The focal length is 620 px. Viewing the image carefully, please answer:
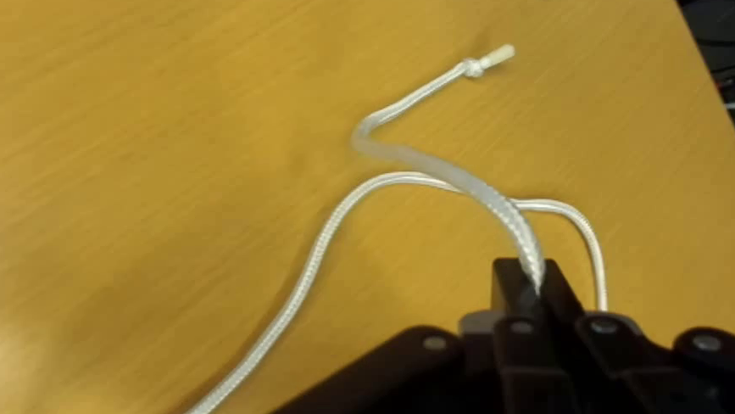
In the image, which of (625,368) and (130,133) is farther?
(130,133)

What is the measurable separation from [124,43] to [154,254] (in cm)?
8.8

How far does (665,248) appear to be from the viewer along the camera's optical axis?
1.313ft

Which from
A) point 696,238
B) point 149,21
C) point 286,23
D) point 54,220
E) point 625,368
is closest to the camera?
point 625,368

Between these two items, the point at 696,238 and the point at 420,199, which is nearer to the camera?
the point at 420,199

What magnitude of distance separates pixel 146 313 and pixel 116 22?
0.121 metres

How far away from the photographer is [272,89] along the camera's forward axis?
0.293 m

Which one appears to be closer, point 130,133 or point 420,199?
point 130,133

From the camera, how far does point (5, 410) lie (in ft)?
0.769

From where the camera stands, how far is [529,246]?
15.8 centimetres

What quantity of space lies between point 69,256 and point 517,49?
0.259 meters

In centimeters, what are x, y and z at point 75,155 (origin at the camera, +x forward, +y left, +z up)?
(25.5, 11.4, 2.0)

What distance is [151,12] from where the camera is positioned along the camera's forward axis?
27.4cm

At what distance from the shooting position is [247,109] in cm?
28.7

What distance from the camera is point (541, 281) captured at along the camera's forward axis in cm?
14.8

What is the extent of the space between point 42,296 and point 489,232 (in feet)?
0.695

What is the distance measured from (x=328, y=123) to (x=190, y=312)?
108 millimetres

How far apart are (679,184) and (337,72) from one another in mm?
257

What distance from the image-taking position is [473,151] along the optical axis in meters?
0.340

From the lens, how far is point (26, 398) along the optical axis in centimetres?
23.7

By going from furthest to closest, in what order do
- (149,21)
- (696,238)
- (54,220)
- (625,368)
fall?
(696,238)
(149,21)
(54,220)
(625,368)

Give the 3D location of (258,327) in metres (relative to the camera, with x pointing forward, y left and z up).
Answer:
(0.276, 0.047, -0.053)

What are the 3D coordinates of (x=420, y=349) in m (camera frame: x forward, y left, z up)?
(0.117, -0.010, -0.027)
